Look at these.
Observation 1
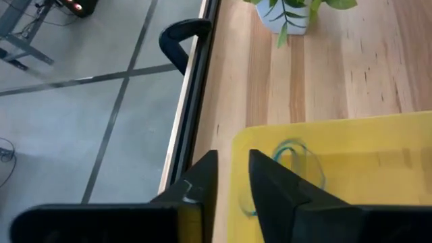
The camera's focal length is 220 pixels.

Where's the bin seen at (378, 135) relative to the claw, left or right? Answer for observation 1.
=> right
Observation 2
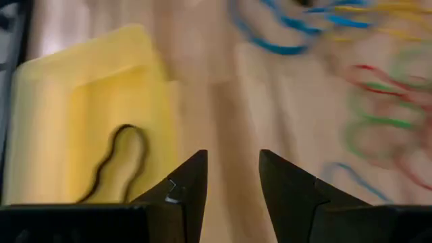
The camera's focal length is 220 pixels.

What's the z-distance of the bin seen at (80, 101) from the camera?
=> 33.0 centimeters
